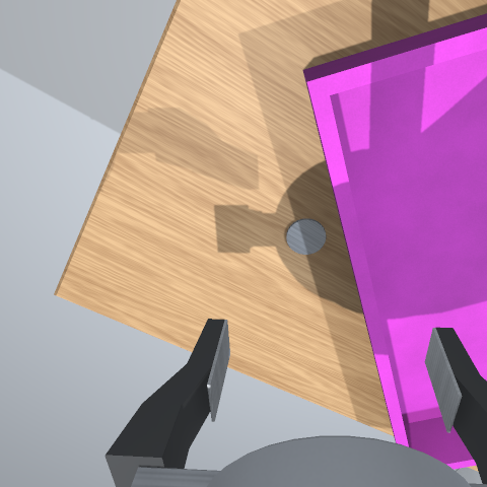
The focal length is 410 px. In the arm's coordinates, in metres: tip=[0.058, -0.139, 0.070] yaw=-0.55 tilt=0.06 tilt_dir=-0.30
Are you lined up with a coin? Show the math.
Coin: pixel (305, 236)
Where the gripper would land: (312, 227)
Offset right in the image ≈ -0.003 m
Offset up in the image ≈ -0.007 m
Image right, in the arm's axes = (cos(yaw), sin(yaw)) = (cos(-0.55), sin(-0.55)) = (0.853, -0.523)
Image up, in the arm's axes = (-sin(yaw), cos(yaw)) = (0.523, 0.853)
Move = offset right × image right + offset up × image up = -0.003 × (0.853, -0.523) + (-0.007) × (0.523, 0.853) = (-0.006, -0.004) m
Goal = tip + move = (0.058, -0.139) + (-0.006, -0.004) = (0.052, -0.143) m
Distance to move = √((-0.006)² + (-0.004)²) = 0.007 m
Lined up (within 0.02 m)? 0.007 < 0.02, so yes
